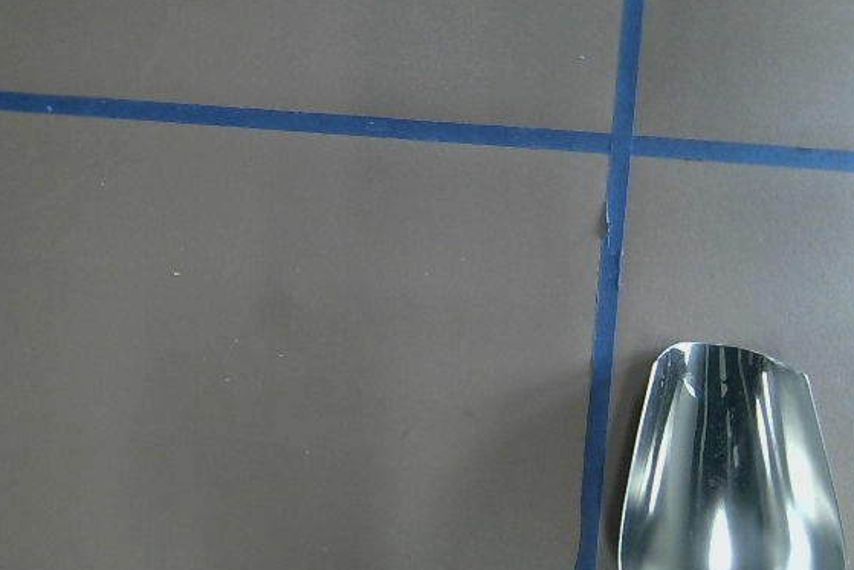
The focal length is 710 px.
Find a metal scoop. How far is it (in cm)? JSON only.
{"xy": [732, 509], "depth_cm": 32.3}
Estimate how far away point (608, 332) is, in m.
0.35
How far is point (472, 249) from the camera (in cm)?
34.9
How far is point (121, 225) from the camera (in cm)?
35.7
